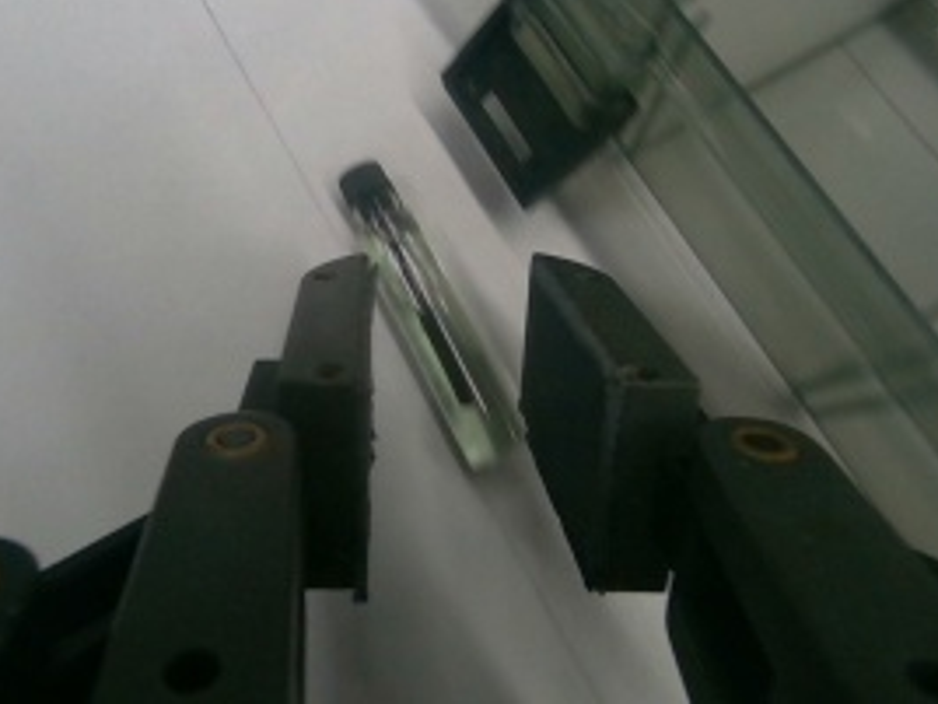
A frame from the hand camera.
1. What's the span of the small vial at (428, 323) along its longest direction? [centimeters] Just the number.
5.3
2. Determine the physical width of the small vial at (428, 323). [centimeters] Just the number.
1.1
